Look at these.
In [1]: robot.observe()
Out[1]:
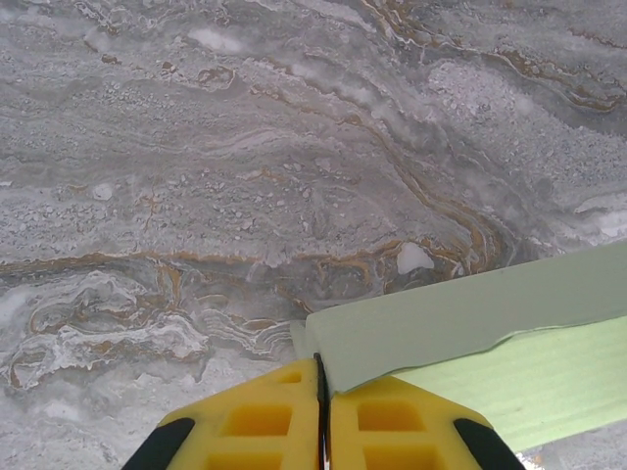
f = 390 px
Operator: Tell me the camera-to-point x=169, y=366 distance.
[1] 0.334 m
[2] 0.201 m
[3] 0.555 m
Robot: 2
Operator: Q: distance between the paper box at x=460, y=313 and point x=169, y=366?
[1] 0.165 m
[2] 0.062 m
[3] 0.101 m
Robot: 1
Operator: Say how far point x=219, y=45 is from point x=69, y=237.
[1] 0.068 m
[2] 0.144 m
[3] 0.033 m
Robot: 2
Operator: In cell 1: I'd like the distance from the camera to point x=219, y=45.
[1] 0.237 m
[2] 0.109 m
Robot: 1
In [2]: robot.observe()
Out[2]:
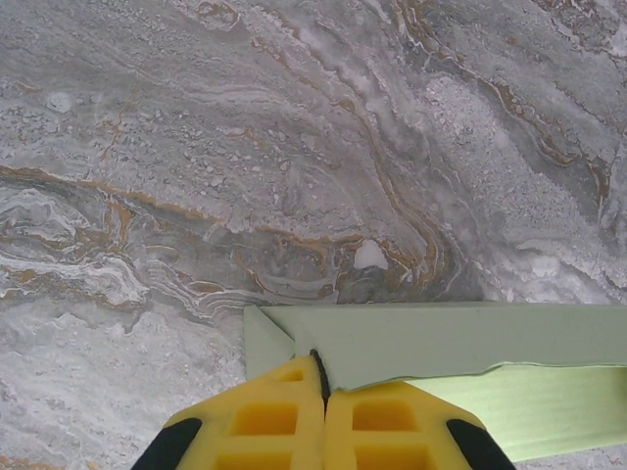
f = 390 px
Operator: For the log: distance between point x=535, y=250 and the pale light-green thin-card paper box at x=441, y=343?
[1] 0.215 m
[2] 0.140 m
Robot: 1
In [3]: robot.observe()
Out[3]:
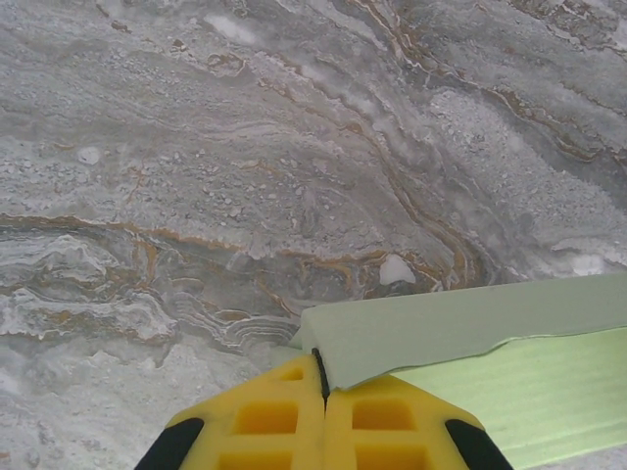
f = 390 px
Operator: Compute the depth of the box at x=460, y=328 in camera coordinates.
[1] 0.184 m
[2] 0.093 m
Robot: 2
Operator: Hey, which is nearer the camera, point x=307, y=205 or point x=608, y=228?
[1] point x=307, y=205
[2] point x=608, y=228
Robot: 1
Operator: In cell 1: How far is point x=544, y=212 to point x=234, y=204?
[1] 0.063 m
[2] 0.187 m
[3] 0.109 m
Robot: 2
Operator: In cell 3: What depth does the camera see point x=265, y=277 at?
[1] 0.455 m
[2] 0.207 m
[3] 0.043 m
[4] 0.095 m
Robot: 2
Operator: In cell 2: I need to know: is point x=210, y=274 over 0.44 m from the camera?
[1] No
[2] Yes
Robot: 1
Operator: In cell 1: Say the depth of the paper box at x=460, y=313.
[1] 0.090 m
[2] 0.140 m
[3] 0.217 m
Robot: 1
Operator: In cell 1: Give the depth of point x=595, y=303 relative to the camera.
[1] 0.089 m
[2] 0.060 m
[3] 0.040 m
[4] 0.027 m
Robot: 1
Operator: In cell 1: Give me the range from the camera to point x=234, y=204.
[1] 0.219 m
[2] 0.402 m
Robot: 1
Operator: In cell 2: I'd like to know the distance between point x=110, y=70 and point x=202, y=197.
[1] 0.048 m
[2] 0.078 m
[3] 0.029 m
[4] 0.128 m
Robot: 2
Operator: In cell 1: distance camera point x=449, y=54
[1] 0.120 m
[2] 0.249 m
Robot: 2
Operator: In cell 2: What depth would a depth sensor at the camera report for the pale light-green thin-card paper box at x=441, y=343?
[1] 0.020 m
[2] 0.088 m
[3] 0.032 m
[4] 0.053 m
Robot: 2
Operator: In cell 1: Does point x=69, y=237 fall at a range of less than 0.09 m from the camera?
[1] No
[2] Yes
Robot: 1
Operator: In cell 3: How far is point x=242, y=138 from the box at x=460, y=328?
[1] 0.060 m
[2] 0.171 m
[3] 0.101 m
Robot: 2
